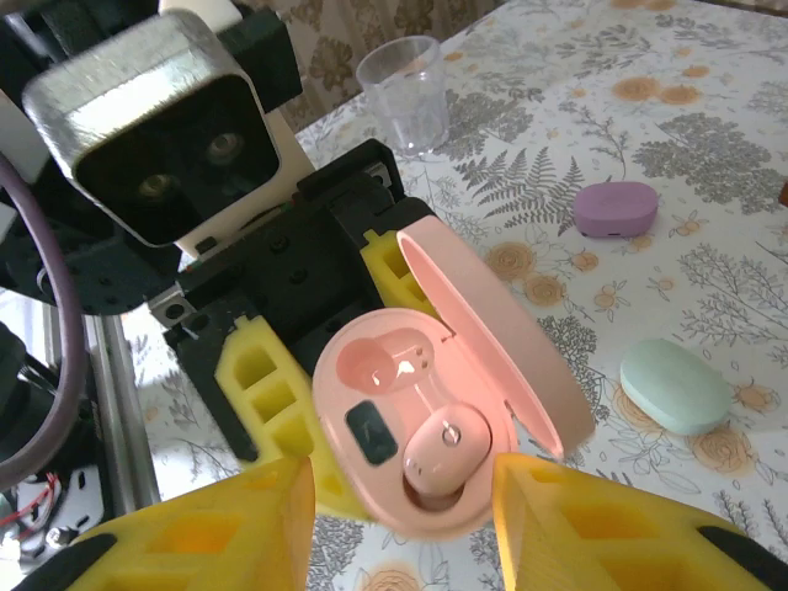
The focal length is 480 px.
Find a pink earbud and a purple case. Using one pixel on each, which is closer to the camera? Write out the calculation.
Pink earbud: pixel (450, 446), depth ≈ 10.4 cm
Purple case: pixel (619, 208), depth ≈ 35.4 cm
Compare the depths: 10.4 < 35.4
Closer: pink earbud
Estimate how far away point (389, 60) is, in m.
0.48
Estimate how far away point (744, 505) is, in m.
0.25
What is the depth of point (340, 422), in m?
0.12
